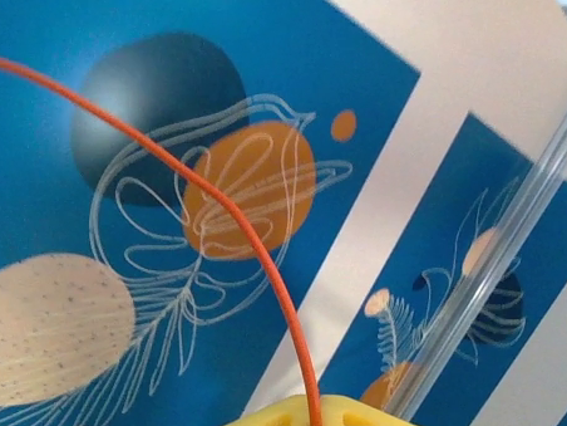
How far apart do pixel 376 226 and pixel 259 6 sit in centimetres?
33.5

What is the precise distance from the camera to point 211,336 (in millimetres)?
582

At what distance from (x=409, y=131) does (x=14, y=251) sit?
1.478 ft

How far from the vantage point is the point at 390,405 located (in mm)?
939

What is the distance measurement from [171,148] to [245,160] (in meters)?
0.079

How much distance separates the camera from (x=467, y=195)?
0.759 meters

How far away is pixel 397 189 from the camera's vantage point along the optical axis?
0.654 meters

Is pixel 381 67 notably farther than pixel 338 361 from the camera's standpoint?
No

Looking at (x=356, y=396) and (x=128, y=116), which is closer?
(x=128, y=116)

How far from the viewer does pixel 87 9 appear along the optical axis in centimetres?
36.7

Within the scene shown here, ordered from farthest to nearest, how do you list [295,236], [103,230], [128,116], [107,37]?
[295,236]
[103,230]
[128,116]
[107,37]

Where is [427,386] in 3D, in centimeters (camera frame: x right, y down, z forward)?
(27.8, 33.4, 92.3)

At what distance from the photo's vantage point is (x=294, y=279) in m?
0.619

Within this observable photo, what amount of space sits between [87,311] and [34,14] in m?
0.260

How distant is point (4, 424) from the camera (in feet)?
1.568

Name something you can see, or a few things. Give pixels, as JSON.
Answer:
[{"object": "orange-red cable", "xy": [222, 197]}]

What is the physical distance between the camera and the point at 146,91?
1.363 ft

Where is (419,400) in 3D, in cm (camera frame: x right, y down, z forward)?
(26.5, 36.4, 92.9)
